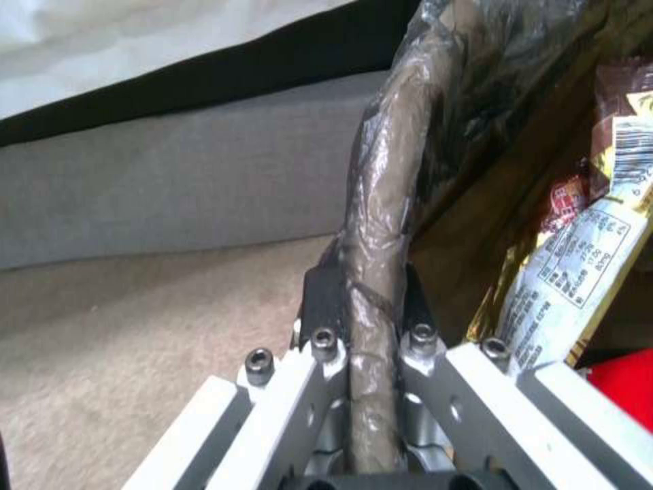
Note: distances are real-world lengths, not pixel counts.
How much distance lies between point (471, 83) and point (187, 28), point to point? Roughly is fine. About 28cm.
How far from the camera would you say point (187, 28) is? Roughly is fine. The depth is 31cm.
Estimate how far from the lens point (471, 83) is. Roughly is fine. I'd say 14cm.
